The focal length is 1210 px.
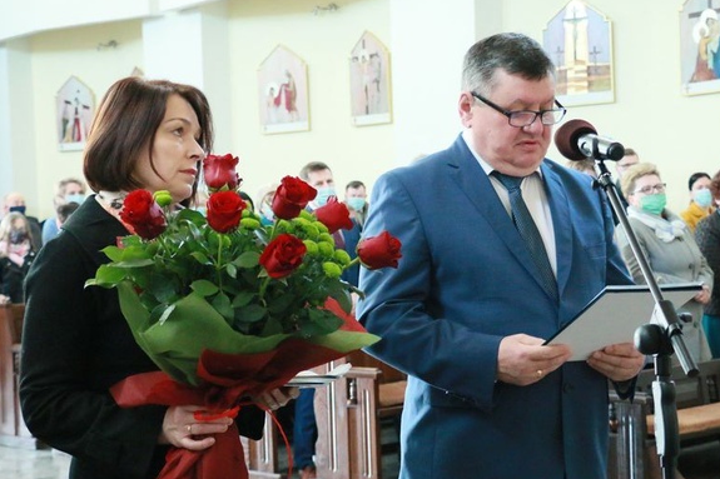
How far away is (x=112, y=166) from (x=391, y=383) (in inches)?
191

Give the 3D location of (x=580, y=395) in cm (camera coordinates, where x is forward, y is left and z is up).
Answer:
(249, -45, -32)

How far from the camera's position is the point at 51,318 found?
202 cm

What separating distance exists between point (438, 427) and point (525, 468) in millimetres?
196

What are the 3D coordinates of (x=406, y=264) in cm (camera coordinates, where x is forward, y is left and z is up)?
(248, -9, -5)

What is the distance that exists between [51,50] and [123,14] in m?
1.98

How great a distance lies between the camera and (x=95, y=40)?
48.2 ft

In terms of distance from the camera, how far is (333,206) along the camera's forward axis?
6.58 feet

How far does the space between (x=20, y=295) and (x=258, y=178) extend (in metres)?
4.74

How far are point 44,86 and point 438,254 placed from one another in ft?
44.3

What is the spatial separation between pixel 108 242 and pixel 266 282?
0.38 meters

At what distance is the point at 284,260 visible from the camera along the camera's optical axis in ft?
5.84

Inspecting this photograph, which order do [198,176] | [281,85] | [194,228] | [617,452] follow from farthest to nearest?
[281,85] → [617,452] → [198,176] → [194,228]

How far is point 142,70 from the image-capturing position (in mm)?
14062

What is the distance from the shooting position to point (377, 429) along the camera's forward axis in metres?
6.10

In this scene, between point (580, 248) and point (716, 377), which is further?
point (716, 377)

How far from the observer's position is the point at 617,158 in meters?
2.43

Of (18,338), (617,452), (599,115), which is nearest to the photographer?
(617,452)

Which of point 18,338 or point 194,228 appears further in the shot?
point 18,338

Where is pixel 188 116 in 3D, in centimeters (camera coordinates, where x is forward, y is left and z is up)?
(218, 31, 22)

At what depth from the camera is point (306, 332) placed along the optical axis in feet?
6.11

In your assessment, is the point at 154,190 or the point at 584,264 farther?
the point at 584,264

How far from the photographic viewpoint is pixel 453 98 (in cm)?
1091
